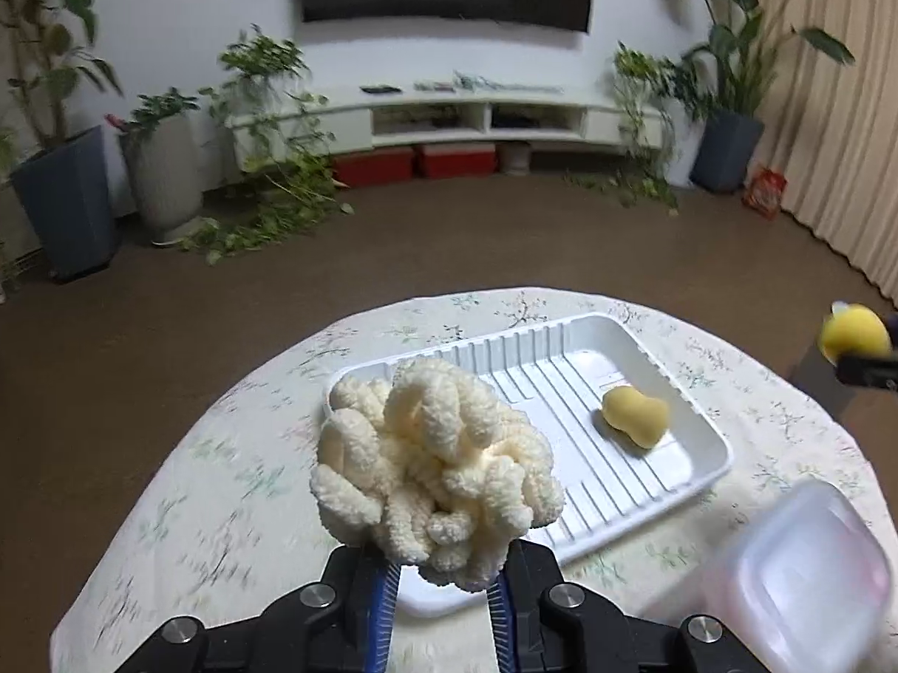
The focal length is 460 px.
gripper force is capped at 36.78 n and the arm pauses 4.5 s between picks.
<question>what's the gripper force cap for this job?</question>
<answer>the gripper force is capped at 36.78 n.</answer>
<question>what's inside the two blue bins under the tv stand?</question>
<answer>the bins under the tv stand are red, not blue, and you can't see what's inside them.</answer>
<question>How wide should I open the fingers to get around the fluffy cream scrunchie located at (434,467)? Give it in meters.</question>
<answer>0.054m</answer>
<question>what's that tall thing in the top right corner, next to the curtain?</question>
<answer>it's a leafy green plant in a dark grey-blue pot.</answer>
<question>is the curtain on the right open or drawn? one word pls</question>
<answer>drawn</answer>
